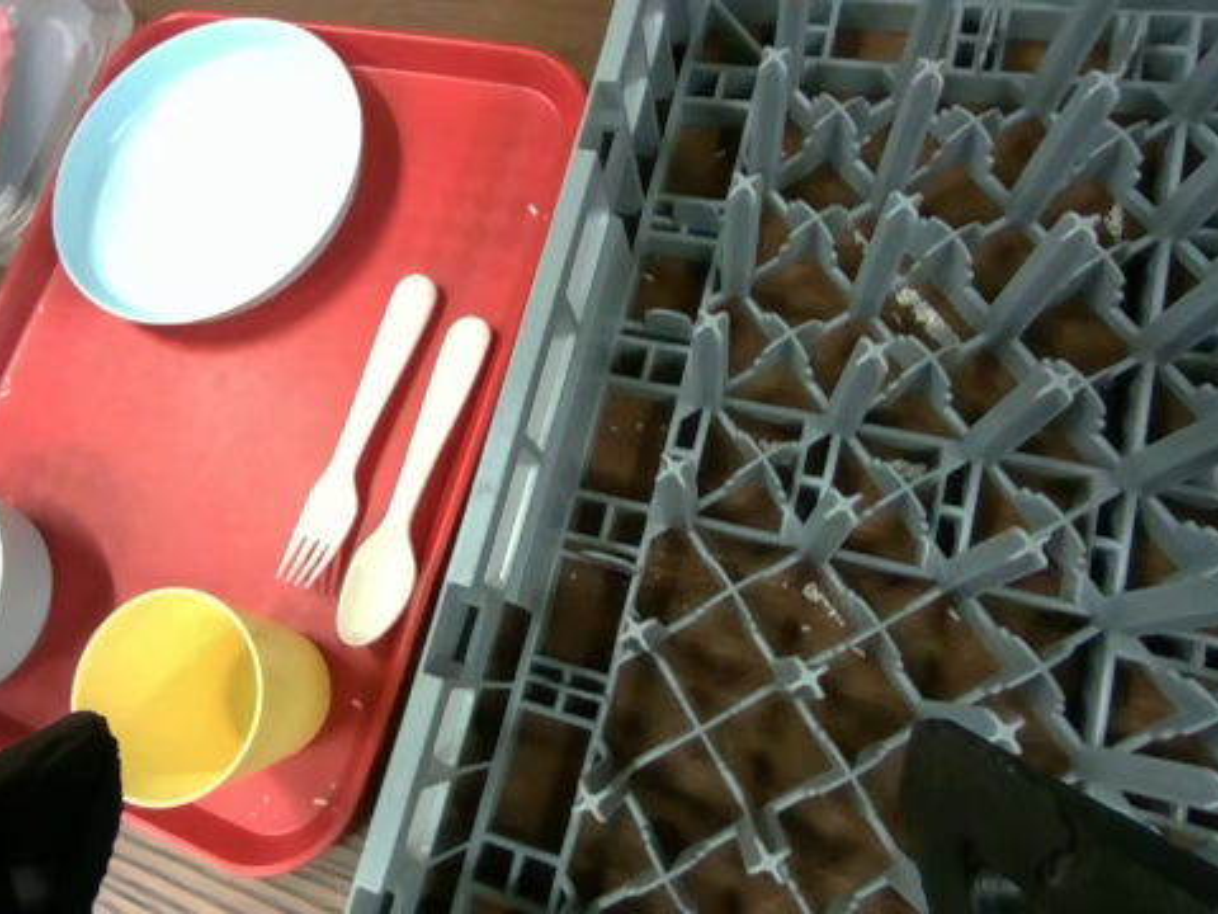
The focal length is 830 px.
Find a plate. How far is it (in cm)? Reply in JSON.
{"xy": [209, 166], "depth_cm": 45.5}
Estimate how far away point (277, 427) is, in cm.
40.4
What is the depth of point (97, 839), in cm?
9.0
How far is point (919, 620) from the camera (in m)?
0.313
